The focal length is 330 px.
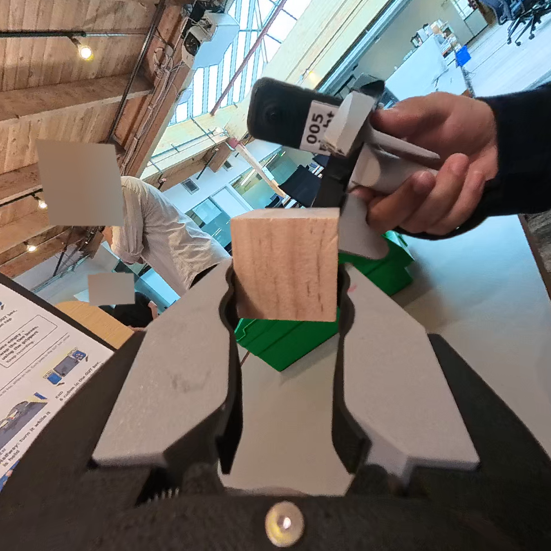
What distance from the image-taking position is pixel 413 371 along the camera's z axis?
78mm

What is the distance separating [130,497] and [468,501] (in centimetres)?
5.8

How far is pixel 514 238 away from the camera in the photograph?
13.73 inches

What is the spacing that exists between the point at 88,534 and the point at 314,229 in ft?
0.31

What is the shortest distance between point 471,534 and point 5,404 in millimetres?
560

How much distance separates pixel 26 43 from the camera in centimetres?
320.3

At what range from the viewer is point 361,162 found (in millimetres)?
226

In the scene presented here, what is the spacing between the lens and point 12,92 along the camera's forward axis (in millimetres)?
3436

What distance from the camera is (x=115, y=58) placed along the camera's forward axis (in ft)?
14.01

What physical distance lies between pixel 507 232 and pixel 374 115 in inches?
10.33

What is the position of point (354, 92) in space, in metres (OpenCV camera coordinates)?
(0.043, -0.096, 0.179)

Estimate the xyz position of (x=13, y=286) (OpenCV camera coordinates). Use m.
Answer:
(-0.408, 0.020, 0.537)

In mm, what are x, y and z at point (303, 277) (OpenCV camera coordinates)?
(11, 1, 120)

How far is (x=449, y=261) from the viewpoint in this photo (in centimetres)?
41.4

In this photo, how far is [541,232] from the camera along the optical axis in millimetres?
1506

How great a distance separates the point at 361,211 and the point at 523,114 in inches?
5.47

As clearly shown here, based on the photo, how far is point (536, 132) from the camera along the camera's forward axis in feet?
0.78

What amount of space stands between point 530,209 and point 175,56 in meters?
5.25
